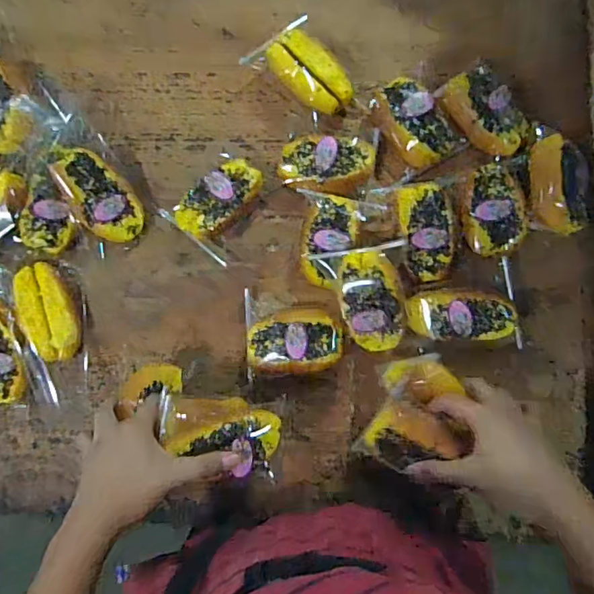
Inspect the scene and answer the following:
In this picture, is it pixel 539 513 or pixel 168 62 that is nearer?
pixel 539 513

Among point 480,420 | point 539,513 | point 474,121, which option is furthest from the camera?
point 474,121

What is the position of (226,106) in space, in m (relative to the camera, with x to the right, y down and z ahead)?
(-0.092, -0.250, 0.665)

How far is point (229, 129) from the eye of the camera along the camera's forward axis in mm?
665

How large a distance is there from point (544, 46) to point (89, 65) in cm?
58.4

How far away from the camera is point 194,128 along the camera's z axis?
2.185 feet

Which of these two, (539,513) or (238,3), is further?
(238,3)

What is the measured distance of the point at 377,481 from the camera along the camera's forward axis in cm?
67.3

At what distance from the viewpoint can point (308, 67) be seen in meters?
0.605

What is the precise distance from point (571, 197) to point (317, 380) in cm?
36.3

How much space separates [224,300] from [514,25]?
505mm

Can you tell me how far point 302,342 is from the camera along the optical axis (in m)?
0.587

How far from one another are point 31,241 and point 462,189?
52.8cm

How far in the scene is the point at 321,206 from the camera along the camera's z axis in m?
0.603

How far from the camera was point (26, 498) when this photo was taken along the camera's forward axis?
64.2 centimetres

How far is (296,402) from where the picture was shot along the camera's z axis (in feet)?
2.055

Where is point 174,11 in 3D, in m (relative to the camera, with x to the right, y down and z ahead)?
(-0.164, -0.382, 0.677)

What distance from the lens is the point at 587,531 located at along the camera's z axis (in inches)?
14.98

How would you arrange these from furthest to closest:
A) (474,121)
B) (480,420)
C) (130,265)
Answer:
(130,265), (474,121), (480,420)

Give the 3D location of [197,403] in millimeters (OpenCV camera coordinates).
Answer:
(-106, 114, 542)

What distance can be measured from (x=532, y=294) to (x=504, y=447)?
0.248m

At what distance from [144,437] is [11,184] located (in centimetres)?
35.8

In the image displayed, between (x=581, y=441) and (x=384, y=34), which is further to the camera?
(x=384, y=34)
